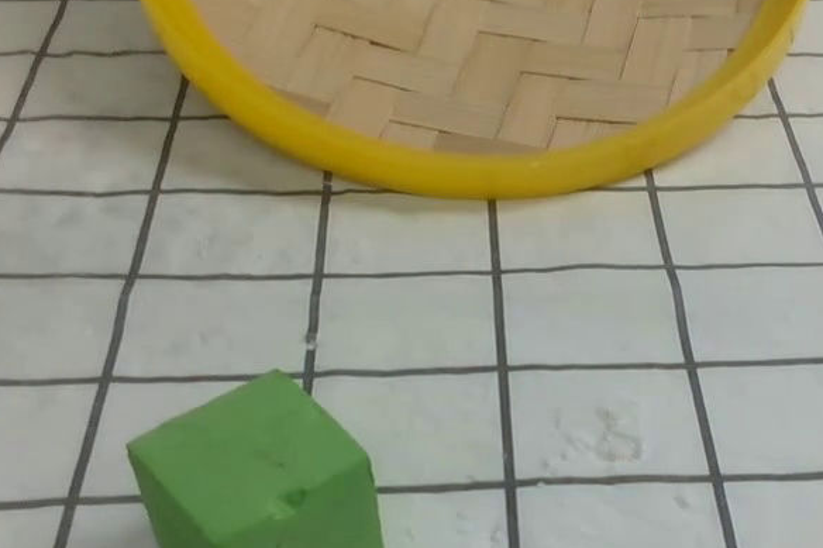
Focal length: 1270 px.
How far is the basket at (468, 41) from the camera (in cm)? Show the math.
Real span ≈ 18.8 cm
Opposite edges: (165, 43), (788, 43)
Span in pixels = 788 − 165 = 623 px
Depth = focal length × real span ÷ span in pixels = 1270 × 18.8 ÷ 623 = 38.3 cm
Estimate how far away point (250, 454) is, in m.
0.247
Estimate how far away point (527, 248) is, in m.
0.359
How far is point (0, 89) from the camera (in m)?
0.410
